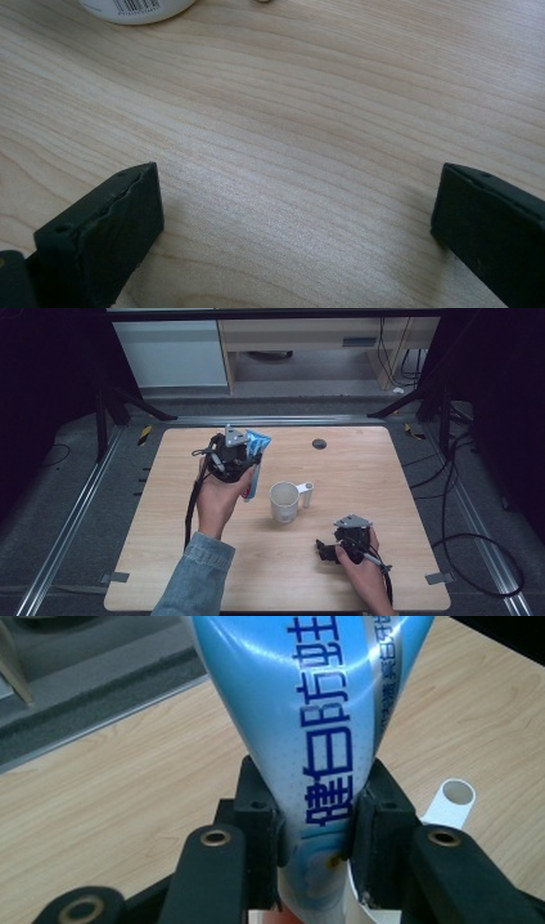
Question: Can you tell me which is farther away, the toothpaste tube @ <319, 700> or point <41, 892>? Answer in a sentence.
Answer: Point <41, 892> is farther.

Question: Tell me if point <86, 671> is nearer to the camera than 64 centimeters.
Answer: no

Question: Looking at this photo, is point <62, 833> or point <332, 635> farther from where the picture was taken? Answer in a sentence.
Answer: Point <62, 833> sits farther back.

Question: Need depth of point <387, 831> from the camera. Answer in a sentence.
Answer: I'd say 7.8 centimeters.

